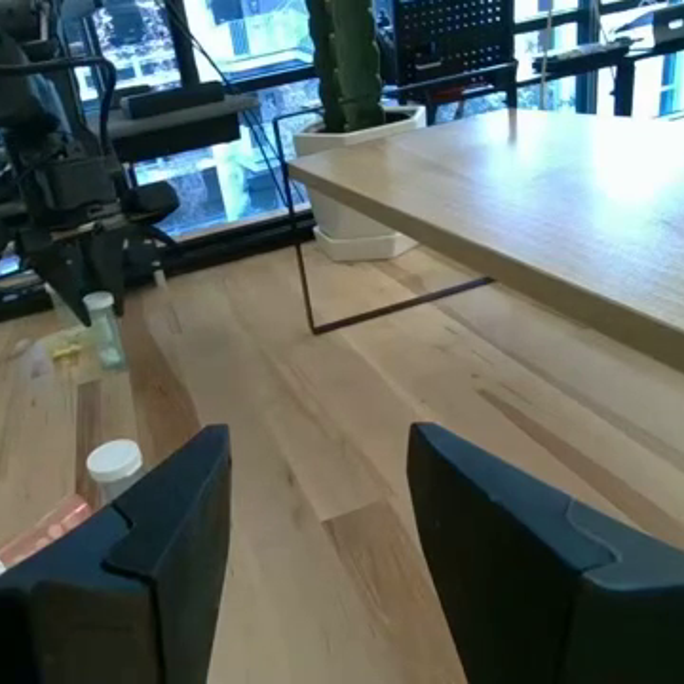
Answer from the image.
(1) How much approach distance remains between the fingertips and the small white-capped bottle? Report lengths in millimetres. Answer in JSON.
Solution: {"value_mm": 402}
